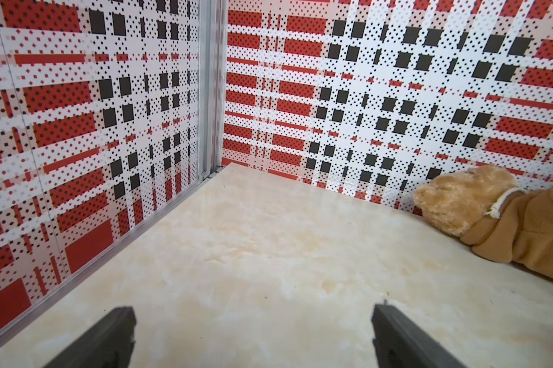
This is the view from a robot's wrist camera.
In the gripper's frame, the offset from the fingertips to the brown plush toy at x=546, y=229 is 36 centimetres to the right, 10 centimetres down and 18 centimetres forward.
